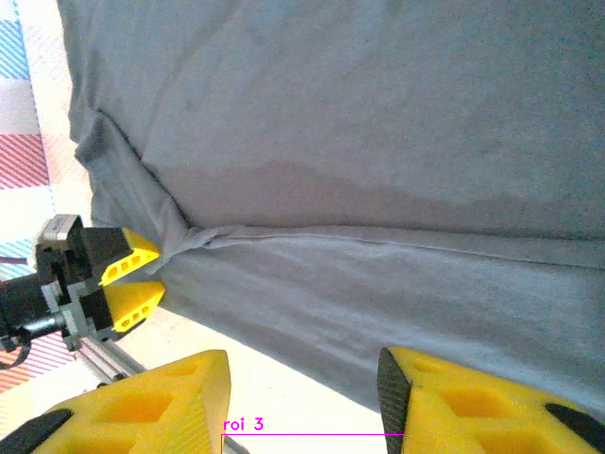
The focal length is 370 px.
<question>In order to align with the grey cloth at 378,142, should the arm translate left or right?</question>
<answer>With respect to the fingers, the grey cloth at 378,142 is located on the right.</answer>
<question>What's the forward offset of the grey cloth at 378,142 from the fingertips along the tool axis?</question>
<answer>Looking down the gripper's axis, the fingertips are behind the grey cloth at 378,142 by 5.4 inches.</answer>
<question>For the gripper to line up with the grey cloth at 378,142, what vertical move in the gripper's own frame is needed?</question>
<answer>In the end effector frame, the vertical misalignment between the approach axis and the grey cloth at 378,142 is 1.0 inches up.</answer>
